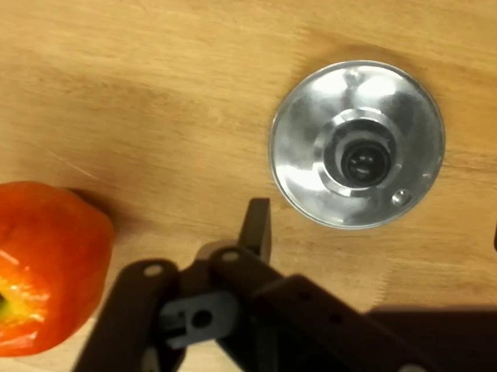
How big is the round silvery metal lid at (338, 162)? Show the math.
Real size ≈ 9.5 cm
Edges: (294, 206), (418, 83)
Apparent size = √((418 − 294)² + (206 − 83)²) = 175 px
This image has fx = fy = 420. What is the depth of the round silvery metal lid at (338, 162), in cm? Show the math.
Depth = focal length × real size / apparent size = 420 × 9.5 / 175 = 22.8 cm
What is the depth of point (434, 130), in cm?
23.2
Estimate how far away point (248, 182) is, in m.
0.247
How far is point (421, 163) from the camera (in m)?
0.237
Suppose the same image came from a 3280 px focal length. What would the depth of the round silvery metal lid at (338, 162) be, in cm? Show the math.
Depth = focal length × real size / apparent size = 3280 × 9.5 / 175 = 178.1 cm
